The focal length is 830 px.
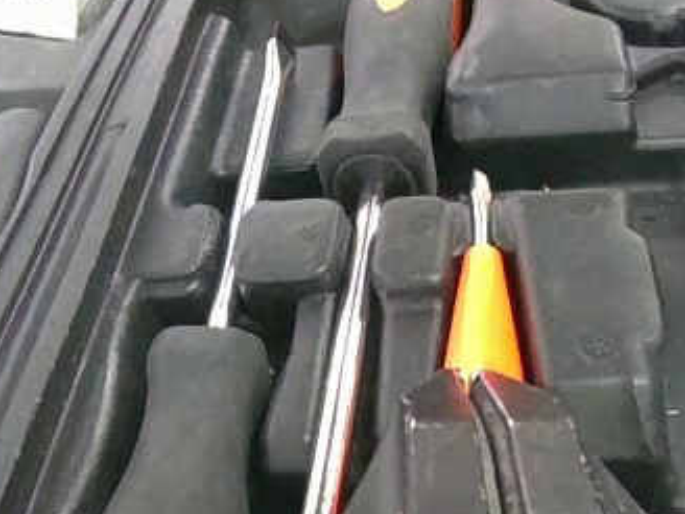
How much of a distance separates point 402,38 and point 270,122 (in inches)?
1.25

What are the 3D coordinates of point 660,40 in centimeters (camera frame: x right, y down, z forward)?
(6.8, -4.6, 17.9)

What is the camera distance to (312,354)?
0.408ft

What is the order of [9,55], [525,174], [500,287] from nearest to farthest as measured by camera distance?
[500,287], [525,174], [9,55]

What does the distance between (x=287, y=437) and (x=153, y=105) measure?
0.263ft

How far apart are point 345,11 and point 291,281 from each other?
10.2cm

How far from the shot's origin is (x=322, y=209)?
5.64 inches

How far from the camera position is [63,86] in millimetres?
184

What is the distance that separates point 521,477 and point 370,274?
47mm

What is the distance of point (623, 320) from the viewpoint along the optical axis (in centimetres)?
11.6

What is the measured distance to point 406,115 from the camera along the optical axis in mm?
155

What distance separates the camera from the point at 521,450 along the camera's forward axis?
0.103m

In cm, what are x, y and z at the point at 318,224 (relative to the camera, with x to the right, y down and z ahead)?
(-0.4, -0.5, 14.1)

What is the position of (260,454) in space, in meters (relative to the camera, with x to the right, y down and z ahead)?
(-0.011, 0.028, 0.115)

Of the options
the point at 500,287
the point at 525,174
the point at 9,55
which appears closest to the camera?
the point at 500,287

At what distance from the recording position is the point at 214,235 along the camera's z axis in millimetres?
146

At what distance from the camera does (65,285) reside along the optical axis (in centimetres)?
13.3

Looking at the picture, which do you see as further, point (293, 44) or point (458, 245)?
point (293, 44)

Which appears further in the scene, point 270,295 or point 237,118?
point 237,118

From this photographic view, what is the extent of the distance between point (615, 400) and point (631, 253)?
0.027 meters

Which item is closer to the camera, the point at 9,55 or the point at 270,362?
the point at 270,362

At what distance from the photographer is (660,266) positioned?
0.140m

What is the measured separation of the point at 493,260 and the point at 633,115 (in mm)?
51
